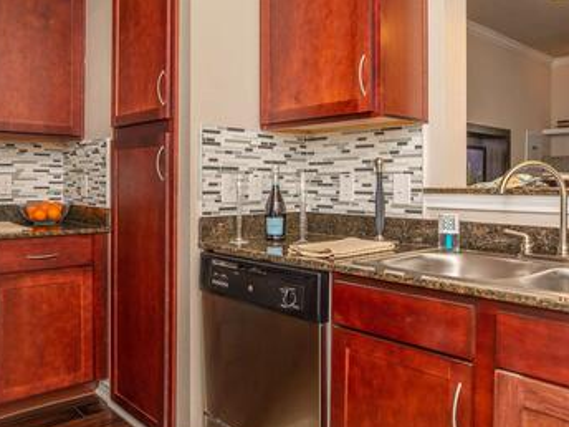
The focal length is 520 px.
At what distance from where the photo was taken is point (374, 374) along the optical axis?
1.57 m

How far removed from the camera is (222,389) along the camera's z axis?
204cm

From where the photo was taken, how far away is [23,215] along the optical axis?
106 inches

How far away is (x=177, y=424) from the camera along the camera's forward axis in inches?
84.7

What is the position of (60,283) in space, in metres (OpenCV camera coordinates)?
(-1.10, 0.35, 2.43)

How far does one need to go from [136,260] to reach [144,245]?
0.11m

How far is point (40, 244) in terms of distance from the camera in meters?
2.35

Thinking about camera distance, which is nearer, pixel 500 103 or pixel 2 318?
pixel 2 318

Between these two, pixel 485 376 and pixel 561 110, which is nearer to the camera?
pixel 485 376

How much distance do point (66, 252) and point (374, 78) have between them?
5.39 ft

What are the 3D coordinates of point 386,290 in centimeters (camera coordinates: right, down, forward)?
(28, 21, 154)

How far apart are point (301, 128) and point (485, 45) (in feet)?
13.6

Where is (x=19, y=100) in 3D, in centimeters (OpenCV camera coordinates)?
(-141, -60, 255)

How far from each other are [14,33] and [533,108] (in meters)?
5.79

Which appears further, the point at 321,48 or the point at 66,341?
the point at 66,341

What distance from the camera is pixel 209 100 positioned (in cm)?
211

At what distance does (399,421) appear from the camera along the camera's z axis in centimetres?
152

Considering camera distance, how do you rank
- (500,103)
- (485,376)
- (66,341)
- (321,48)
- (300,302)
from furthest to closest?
(500,103)
(66,341)
(321,48)
(300,302)
(485,376)

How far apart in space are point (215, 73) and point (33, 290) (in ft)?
4.39

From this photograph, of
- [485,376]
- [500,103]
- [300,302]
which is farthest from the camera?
[500,103]

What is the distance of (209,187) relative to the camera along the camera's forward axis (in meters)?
2.14

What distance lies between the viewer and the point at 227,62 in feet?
7.15

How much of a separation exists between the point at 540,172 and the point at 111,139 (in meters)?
1.90
